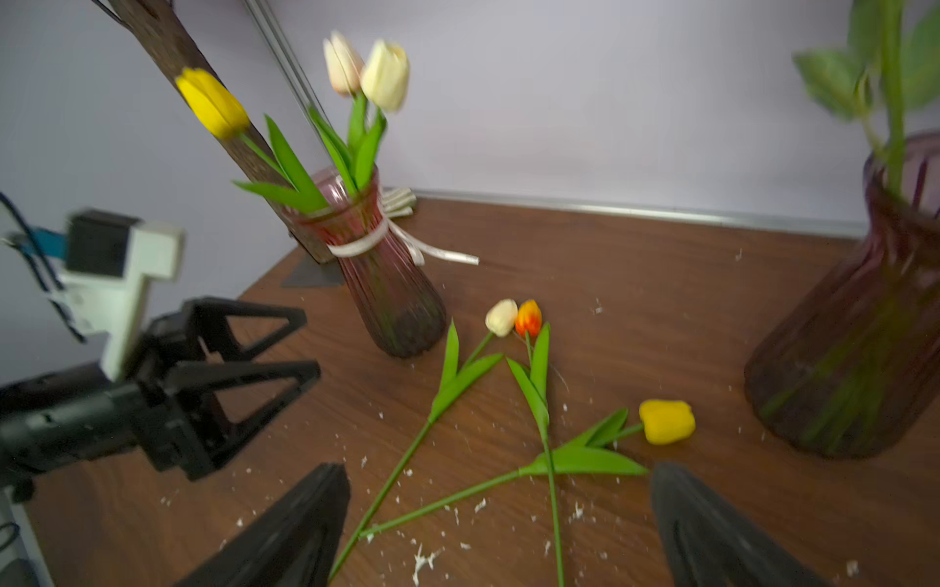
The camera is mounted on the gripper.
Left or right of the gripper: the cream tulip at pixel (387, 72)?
left
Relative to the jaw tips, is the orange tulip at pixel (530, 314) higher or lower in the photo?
higher
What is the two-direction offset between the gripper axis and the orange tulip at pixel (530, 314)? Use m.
right by 0.056 meters and down by 0.117 meters
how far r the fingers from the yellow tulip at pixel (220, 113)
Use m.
0.361 meters
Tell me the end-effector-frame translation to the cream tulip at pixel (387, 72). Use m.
left by 0.076 meters, up by 0.118 meters and forward by 0.230 meters
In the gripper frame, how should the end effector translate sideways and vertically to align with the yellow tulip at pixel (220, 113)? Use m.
left by 0.233 meters and up by 0.092 meters
